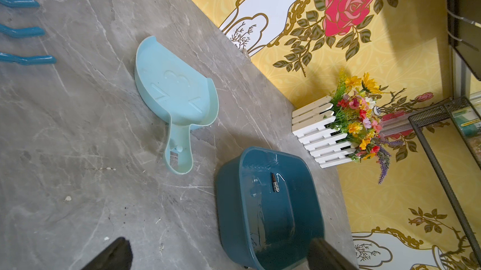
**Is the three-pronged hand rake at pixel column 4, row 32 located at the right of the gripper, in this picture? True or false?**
false

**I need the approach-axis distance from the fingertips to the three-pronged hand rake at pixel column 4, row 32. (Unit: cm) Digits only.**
13.8

